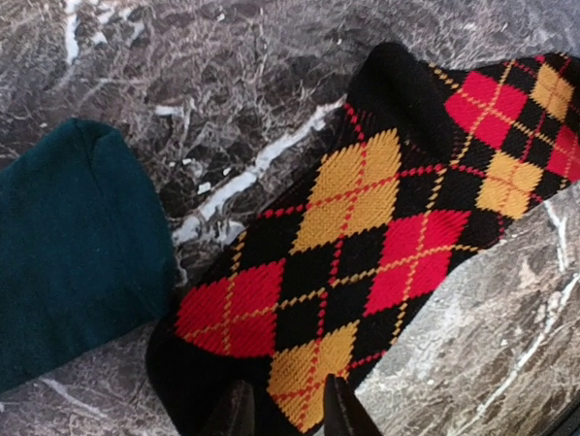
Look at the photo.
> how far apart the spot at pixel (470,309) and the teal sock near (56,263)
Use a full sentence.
The direct distance between the spot at pixel (470,309) and the teal sock near (56,263) works out to 177 mm.
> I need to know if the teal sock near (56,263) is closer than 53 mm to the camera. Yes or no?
no
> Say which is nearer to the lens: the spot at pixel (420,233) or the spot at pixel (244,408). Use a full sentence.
For the spot at pixel (420,233) versus the spot at pixel (244,408), closer to the camera is the spot at pixel (244,408).
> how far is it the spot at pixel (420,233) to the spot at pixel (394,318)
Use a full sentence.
The spot at pixel (394,318) lies at a distance from the spot at pixel (420,233) of about 36 mm.
